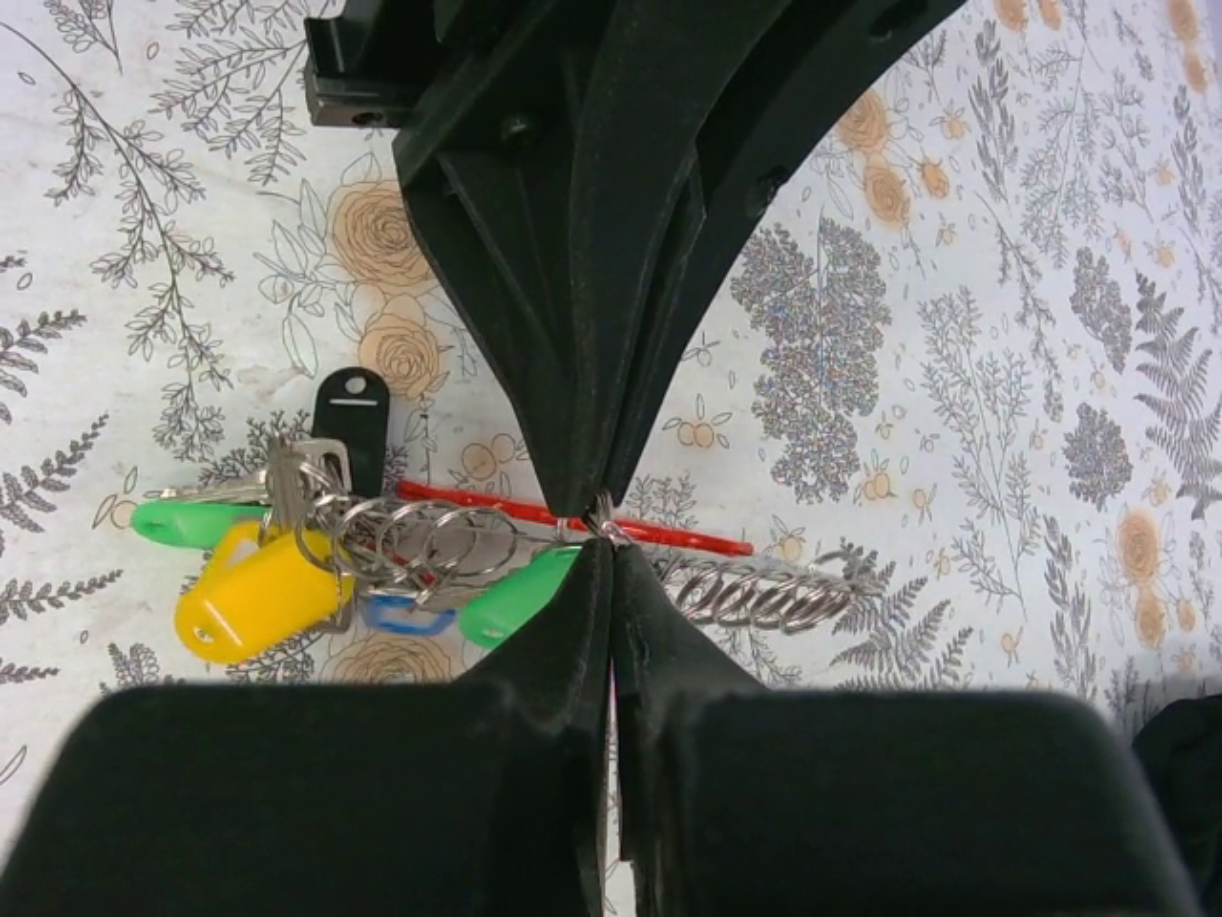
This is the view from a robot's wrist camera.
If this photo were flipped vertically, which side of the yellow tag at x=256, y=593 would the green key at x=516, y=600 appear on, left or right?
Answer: right
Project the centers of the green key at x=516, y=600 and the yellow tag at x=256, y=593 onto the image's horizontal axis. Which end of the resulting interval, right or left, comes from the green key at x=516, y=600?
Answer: right
